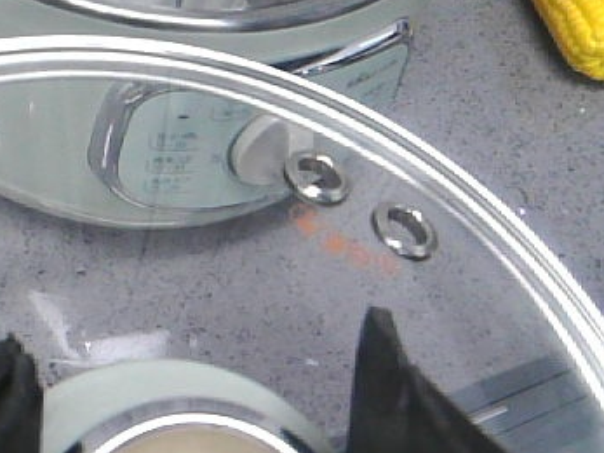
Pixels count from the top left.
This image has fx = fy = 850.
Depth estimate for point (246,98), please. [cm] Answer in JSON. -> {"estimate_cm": 20.1}
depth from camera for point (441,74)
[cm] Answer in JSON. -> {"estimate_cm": 46.5}
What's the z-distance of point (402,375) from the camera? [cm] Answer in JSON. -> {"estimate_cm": 11.0}
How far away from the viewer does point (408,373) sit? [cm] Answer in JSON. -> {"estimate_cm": 11.0}
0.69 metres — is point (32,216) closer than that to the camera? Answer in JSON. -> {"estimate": true}
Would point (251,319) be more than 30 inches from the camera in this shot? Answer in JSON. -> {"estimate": false}
